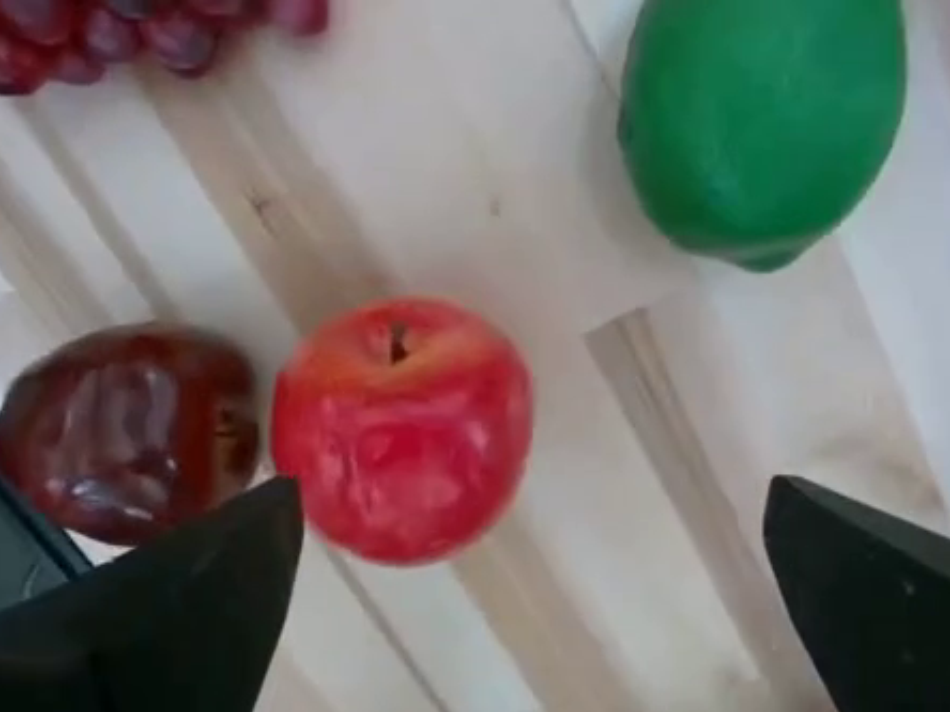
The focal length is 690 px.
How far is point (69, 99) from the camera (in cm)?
23.7
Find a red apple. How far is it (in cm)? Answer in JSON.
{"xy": [405, 409], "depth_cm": 18.4}
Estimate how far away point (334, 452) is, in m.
0.19
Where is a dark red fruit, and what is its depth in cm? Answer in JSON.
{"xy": [16, 65], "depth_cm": 19.9}
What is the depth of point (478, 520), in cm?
20.2
